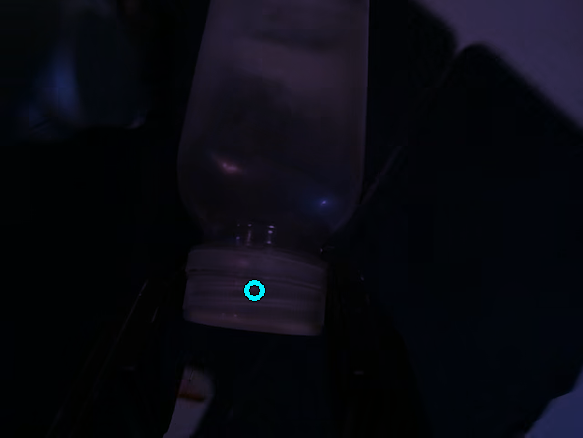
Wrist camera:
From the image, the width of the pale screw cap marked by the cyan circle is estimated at 0.7 inches.
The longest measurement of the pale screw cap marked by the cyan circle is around 1.3 inches.
